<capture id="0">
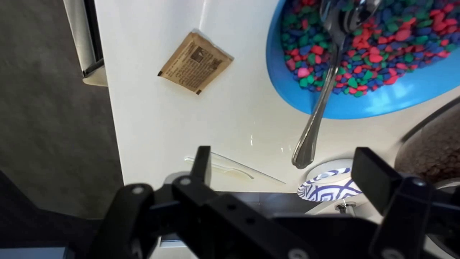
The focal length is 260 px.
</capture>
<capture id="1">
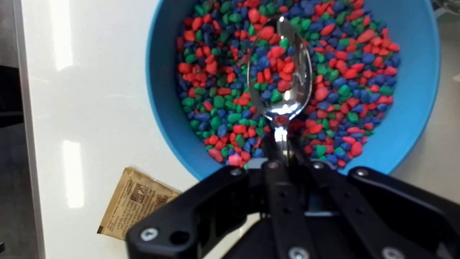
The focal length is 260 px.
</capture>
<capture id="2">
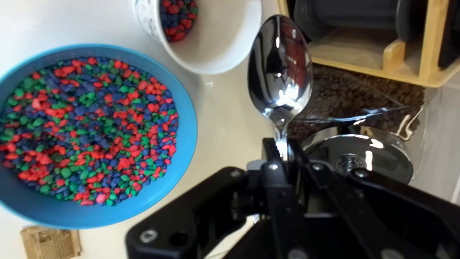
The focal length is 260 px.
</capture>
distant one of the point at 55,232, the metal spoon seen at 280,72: the point at 55,232
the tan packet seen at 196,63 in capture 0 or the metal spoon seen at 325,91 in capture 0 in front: the metal spoon
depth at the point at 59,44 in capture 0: 125 cm
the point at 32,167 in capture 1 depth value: 22 cm
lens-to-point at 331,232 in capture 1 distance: 9 cm
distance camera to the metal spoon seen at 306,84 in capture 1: 16 cm
